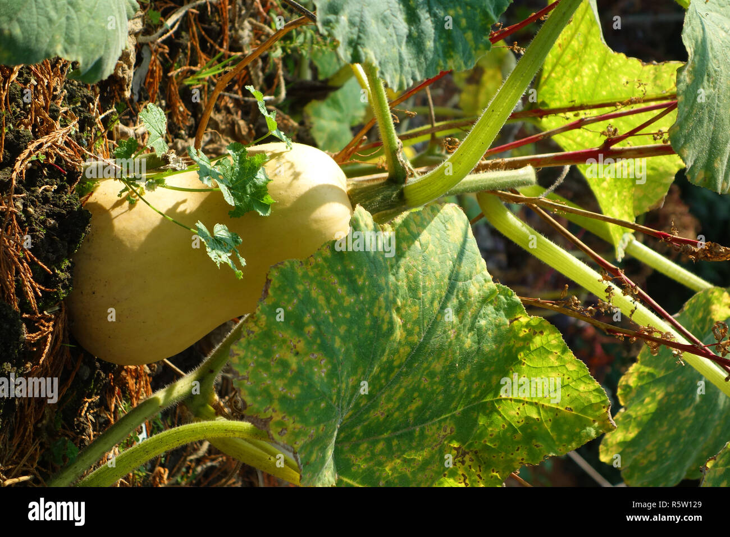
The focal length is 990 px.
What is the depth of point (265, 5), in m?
0.870
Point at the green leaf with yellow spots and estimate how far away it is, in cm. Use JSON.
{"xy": [409, 362], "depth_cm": 61.3}
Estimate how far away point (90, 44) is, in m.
0.512
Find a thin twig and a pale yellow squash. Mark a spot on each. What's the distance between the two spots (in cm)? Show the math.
Thin twig: pixel (238, 71), depth ~ 68.5 cm
Pale yellow squash: pixel (181, 272), depth ~ 63.6 cm
Offset in the image plane ~ 14.3 cm
Depth offset = 68.5 - 63.6 = 4.9 cm
Total distance = sqrt(offset in the image plane**2 + depth offset**2) = sqrt(14.3**2 + 4.9**2) = 15.1 cm
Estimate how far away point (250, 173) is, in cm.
59.5
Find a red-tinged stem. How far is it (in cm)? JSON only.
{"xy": [594, 216], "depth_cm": 71.0}
